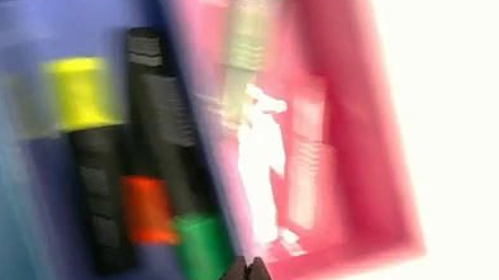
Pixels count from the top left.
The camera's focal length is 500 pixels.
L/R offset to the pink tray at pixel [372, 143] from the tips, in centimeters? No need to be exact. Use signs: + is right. +5
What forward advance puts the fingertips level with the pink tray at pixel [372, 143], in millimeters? 90
